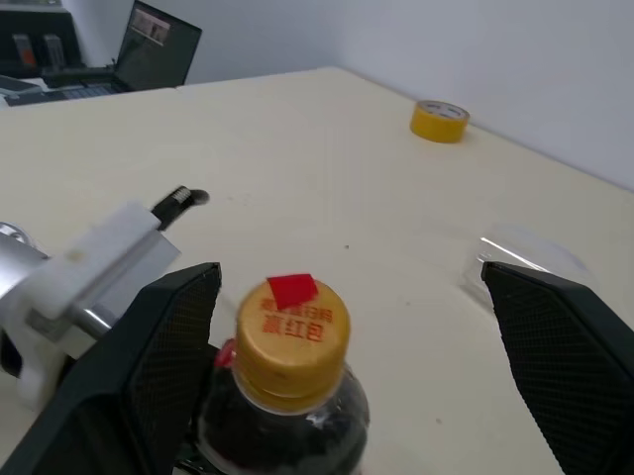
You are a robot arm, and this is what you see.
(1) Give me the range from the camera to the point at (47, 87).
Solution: approximately 91 cm
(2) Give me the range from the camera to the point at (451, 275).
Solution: approximately 36 cm
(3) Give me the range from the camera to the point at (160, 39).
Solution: approximately 89 cm
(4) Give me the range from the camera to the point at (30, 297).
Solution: approximately 11 cm
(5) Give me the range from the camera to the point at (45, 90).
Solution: approximately 90 cm
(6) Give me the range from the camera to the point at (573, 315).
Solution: approximately 7 cm
